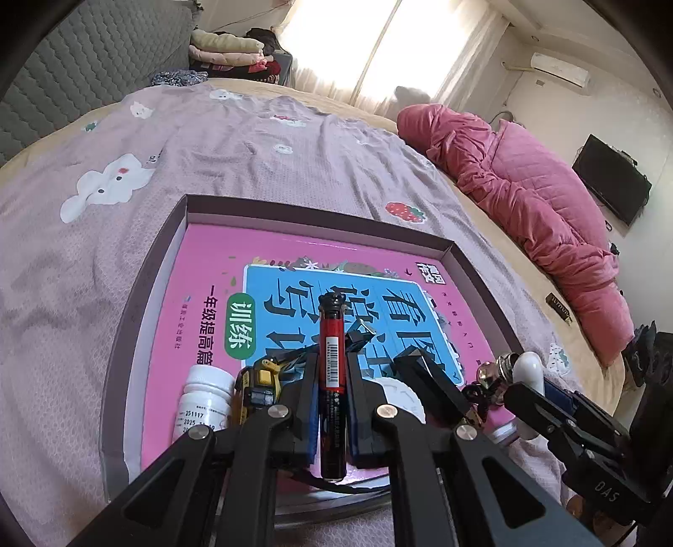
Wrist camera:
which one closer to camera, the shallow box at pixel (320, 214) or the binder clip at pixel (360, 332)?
The binder clip
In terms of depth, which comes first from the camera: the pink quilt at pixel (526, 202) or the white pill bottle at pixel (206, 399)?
The white pill bottle
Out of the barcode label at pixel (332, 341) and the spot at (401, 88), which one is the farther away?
The spot at (401, 88)
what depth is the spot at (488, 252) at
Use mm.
404 mm
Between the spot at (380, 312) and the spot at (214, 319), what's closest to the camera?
The spot at (214, 319)
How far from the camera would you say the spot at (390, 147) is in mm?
646 mm
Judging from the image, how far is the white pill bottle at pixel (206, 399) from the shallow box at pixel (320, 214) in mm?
189 mm
